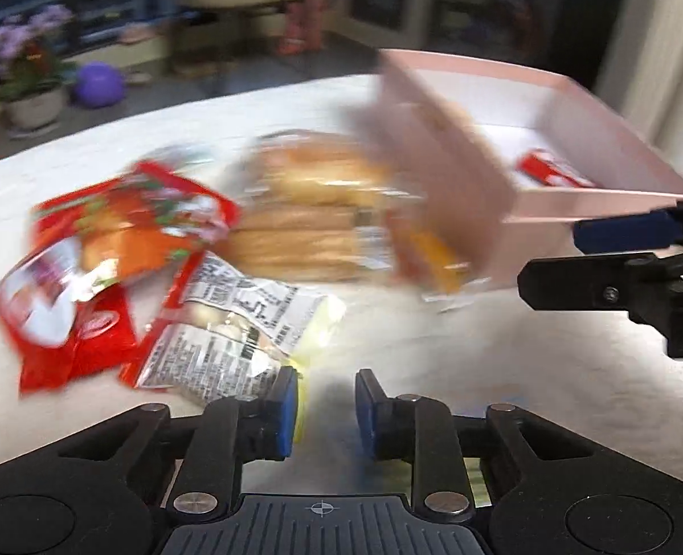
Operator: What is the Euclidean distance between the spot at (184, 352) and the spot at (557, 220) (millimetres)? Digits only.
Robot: 195
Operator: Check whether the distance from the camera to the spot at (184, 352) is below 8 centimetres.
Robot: No
